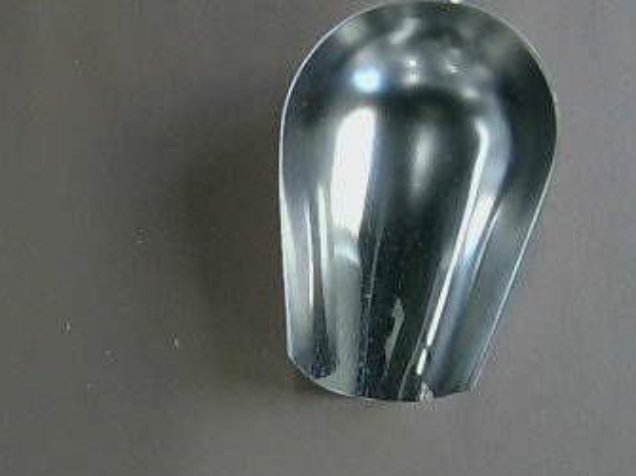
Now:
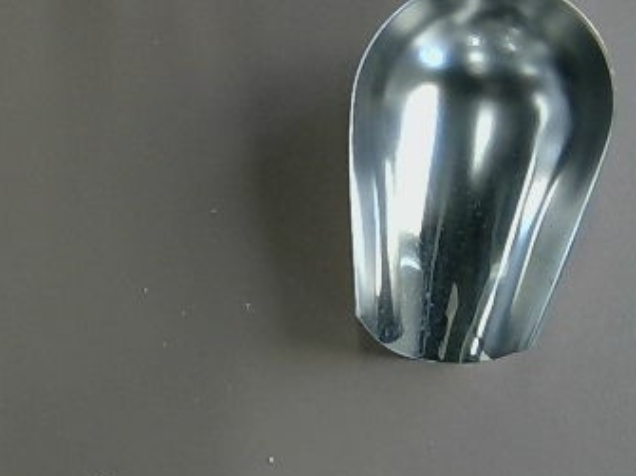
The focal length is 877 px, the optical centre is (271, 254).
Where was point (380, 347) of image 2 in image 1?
[316, 386]
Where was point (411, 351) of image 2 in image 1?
[348, 390]
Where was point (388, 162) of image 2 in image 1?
[321, 190]
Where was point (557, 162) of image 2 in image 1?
[499, 190]
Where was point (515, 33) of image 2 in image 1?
[454, 54]
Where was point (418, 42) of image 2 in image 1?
[353, 64]
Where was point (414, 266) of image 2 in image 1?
[351, 299]
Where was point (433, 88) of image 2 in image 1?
[369, 112]
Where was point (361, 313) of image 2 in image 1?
[294, 352]
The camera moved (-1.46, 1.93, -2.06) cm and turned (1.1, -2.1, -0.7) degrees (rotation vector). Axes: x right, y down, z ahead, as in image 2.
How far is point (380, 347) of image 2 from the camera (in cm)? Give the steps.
Match in image 1: (316, 386)
Lens distortion: small
With the camera's turn undone = (316, 386) rotated by (-1.1, 2.1, 0.7) degrees = (347, 404)
Shift in y = 404 - 347 = 57 px
Pixels from centre = 404 - 254 = 150 px
Depth = (focal length × move down - pixels from centre × move ahead) / shift = (877 × 1.93 - 150 × (-2.06)) / 57 = (1692.61 - (-309)) / 57 = 2001.61 / 57 = 35.1 cm
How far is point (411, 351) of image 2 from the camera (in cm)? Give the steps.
Match in image 1: (348, 390)
Lens distortion: small
With the camera's turn undone = (348, 390) rotated by (-1.1, 2.1, 0.7) degrees = (379, 409)
Shift in y = 409 - 351 = 58 px
Pixels from centre = 409 - 254 = 155 px
Depth = (focal length × move down - pixels from centre × move ahead) / shift = (877 × 1.93 - 155 × (-2.06)) / 58 = (1692.61 - (-319.3)) / 58 = 2011.91 / 58 = 34.7 cm
